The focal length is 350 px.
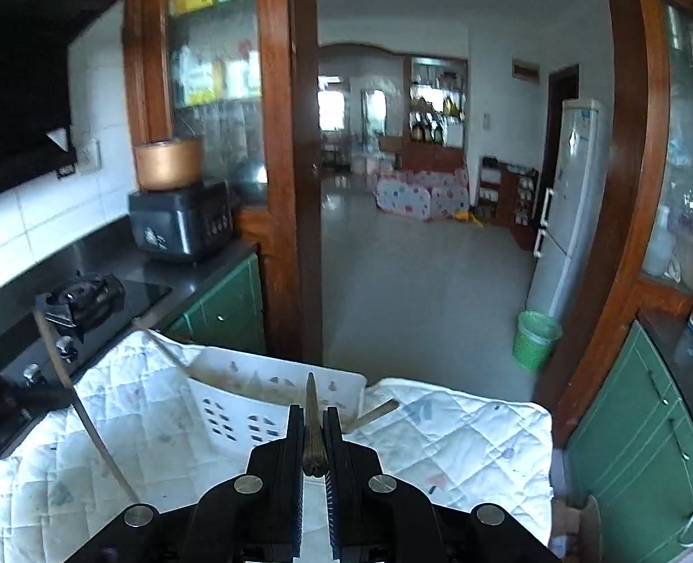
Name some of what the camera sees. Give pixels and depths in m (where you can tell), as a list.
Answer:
- black cooker (181, 223): 0.910 m
- green bin (535, 337): 1.666 m
- white fridge (566, 196): 1.662 m
- cloth (452, 455): 0.418 m
- gas stove (81, 300): 0.713 m
- dark chopstick (311, 414)

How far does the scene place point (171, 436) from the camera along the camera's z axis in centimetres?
42.4

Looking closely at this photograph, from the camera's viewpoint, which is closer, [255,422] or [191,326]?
[255,422]

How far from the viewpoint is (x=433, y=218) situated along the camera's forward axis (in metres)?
3.956

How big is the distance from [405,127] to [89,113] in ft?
14.117

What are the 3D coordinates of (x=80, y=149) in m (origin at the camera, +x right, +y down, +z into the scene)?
(-0.865, -0.488, 0.879)

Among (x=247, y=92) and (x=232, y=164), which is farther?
(x=232, y=164)

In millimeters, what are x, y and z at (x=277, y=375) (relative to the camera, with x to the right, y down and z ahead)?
(-79, 108, 388)

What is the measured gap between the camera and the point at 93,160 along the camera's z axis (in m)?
0.945

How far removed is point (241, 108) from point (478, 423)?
1105 millimetres

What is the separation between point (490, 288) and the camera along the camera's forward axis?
8.507 feet

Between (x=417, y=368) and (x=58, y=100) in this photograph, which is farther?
(x=417, y=368)

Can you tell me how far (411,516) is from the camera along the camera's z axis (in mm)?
58

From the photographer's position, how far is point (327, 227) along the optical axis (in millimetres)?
3558

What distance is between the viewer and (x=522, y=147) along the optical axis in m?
3.666

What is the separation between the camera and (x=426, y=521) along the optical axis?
0.186 ft

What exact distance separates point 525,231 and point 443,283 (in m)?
1.880

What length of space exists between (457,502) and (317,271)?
1.146 metres
